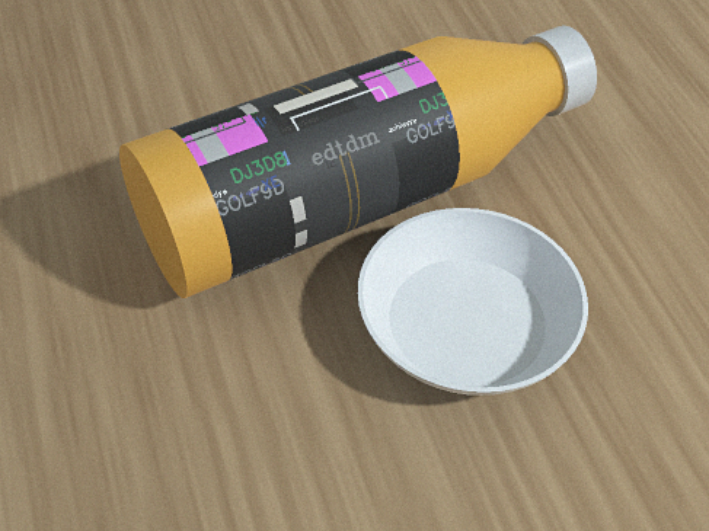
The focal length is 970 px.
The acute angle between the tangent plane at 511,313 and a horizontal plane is 0°.
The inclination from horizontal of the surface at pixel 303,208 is 70°.
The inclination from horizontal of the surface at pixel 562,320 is 53°.
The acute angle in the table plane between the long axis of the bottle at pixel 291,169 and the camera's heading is 58°.
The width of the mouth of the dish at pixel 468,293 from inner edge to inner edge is 2.7 in.
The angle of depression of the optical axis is 51°.
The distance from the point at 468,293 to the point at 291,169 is 2.8 in.
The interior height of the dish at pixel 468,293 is 0.6 in.
